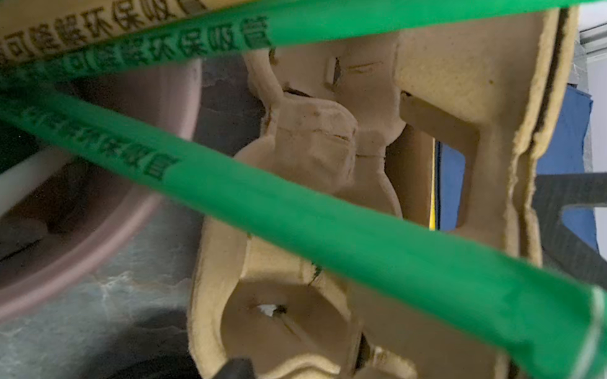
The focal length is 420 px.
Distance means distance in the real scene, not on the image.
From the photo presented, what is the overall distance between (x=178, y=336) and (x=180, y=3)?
0.524 ft

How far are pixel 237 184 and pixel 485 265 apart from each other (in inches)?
1.73

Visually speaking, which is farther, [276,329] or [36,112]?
[276,329]

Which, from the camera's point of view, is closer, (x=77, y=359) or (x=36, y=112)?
(x=36, y=112)

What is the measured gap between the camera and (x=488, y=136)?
0.369ft

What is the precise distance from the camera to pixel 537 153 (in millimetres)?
104

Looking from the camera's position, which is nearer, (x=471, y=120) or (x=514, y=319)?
(x=514, y=319)

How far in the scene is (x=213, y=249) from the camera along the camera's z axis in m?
0.167

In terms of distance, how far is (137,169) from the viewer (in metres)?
0.088

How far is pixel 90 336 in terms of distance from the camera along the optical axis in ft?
0.629

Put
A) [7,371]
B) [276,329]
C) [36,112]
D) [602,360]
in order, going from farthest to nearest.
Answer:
[276,329]
[7,371]
[36,112]
[602,360]

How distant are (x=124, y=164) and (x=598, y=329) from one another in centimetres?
8.5

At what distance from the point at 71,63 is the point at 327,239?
0.074m

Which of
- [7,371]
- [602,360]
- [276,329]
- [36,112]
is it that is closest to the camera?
[602,360]

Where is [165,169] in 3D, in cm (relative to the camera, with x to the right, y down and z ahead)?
(-2.5, -0.4, 8.5)

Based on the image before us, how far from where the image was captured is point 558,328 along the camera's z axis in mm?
48

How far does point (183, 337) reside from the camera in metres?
0.210

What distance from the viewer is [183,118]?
0.096 m

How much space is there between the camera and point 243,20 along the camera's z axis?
0.269 ft

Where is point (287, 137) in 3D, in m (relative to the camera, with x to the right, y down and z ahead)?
(-0.005, -0.022, 0.188)

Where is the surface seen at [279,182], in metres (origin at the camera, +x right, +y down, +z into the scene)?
(-0.004, -0.001, 0.077)

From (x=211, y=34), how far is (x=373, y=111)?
0.488 feet
